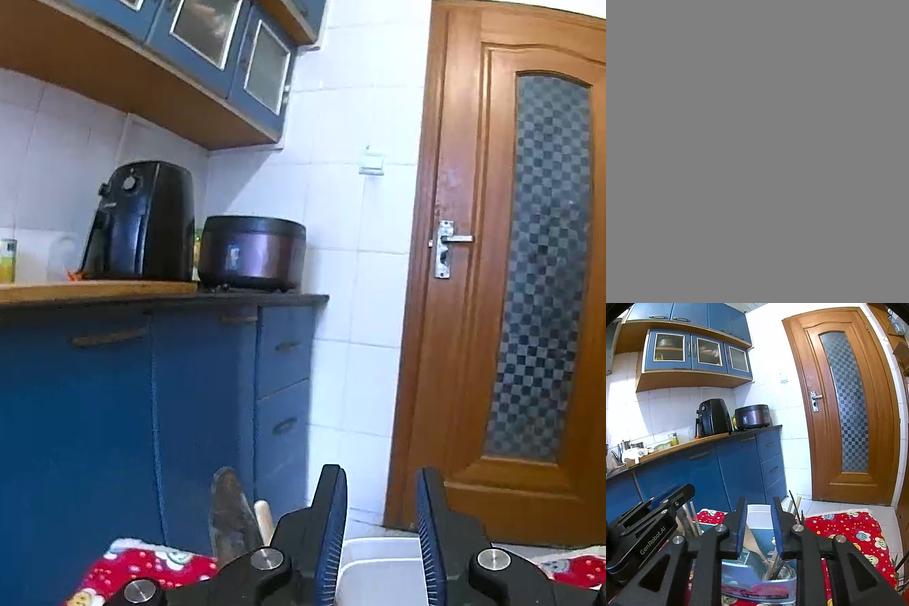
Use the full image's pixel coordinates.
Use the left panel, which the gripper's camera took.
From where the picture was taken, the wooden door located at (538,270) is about 1.14 m away.
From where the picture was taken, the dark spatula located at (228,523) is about 0.13 m away.
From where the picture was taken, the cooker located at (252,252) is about 1.16 m away.
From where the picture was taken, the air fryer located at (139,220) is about 0.87 m away.
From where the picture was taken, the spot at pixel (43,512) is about 0.45 m away.
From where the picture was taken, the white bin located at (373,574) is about 0.26 m away.
